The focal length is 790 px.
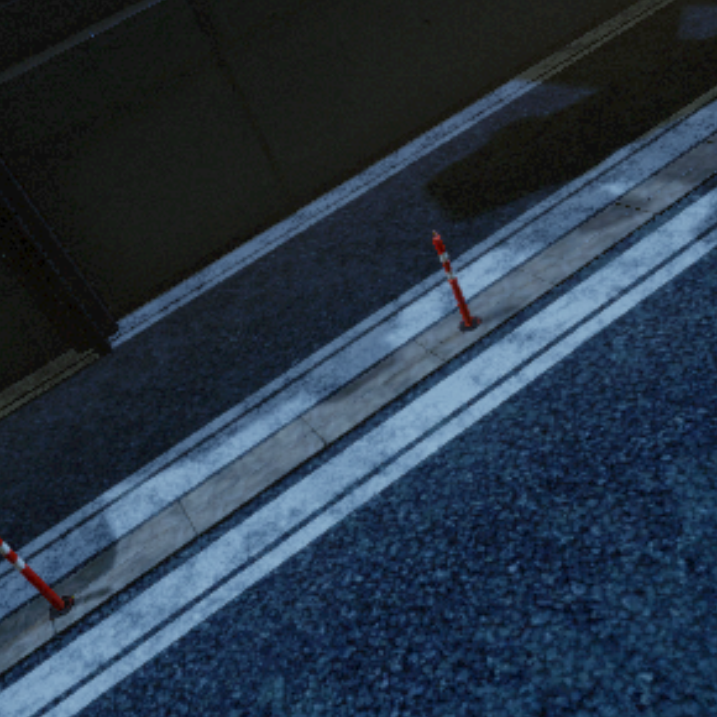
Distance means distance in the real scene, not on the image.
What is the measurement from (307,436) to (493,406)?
163 cm

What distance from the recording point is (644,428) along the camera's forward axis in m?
5.31

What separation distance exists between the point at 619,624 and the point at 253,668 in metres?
2.30

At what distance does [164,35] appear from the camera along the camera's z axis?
946 centimetres

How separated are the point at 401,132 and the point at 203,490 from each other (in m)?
6.77

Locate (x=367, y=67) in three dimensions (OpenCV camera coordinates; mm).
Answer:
(137, -3962, 10929)

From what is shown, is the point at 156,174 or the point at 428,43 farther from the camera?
the point at 428,43

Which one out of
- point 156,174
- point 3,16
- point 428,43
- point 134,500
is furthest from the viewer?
point 428,43

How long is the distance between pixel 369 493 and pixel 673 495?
217 centimetres

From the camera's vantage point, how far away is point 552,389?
600 cm

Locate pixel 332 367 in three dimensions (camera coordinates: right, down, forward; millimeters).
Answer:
(-234, 95, 7485)

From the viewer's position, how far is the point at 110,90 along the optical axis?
941 cm

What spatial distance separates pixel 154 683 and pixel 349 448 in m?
2.26

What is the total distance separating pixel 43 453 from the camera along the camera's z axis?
8386mm

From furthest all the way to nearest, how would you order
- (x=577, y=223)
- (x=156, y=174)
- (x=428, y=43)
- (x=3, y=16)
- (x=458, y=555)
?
1. (x=428, y=43)
2. (x=156, y=174)
3. (x=3, y=16)
4. (x=577, y=223)
5. (x=458, y=555)

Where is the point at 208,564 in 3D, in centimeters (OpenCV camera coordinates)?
(-112, 157, 598)

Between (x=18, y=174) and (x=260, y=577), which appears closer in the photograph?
(x=260, y=577)

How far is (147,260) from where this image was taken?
34.5 ft

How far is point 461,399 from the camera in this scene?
20.8ft

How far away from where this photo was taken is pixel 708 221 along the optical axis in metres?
6.93

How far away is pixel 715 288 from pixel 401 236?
3.84 meters

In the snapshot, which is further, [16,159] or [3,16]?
[16,159]

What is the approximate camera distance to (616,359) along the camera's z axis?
19.6ft
